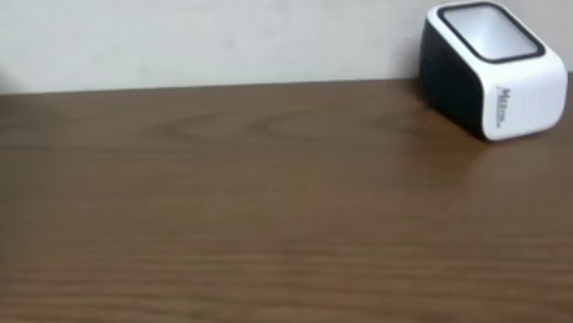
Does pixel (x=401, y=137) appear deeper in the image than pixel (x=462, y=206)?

Yes

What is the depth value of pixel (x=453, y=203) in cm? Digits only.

43.8

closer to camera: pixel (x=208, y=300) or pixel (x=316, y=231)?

pixel (x=208, y=300)

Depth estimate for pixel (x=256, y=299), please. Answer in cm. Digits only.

34.1

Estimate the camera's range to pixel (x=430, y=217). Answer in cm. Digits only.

42.1

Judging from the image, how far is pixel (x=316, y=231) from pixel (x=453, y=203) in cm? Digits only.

10.9

